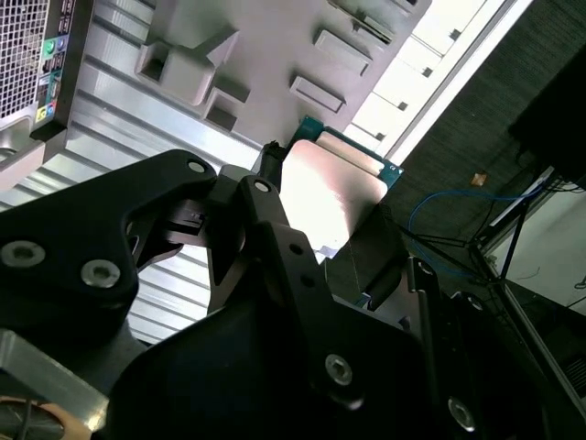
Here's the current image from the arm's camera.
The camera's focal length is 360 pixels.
* **the spot at (460,155) depth value (m):** 1.282
* **the spot at (28,134) depth (from camera) (m):** 0.346
* **the spot at (578,135) range from camera (m):** 1.021
